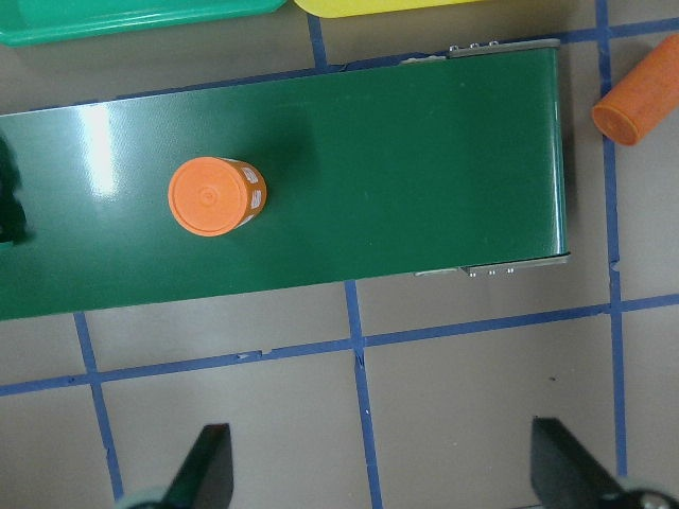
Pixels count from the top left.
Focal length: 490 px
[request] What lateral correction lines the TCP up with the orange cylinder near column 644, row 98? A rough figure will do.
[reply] Right 22 cm.
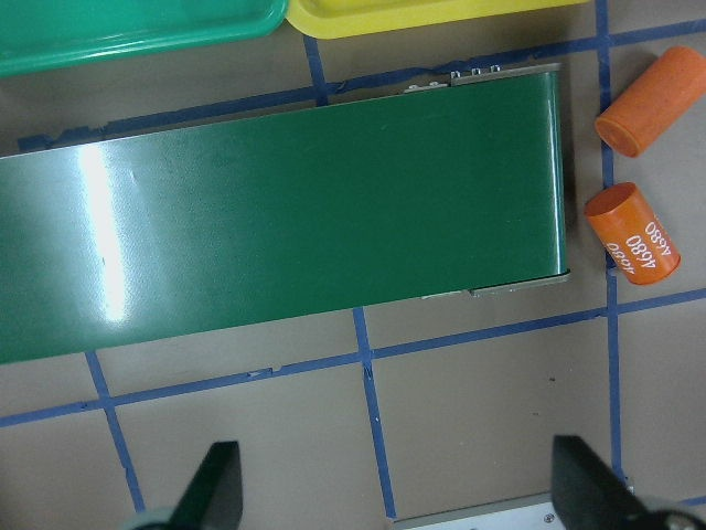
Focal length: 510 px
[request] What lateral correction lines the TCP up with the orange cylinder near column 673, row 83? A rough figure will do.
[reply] Right 23 cm.
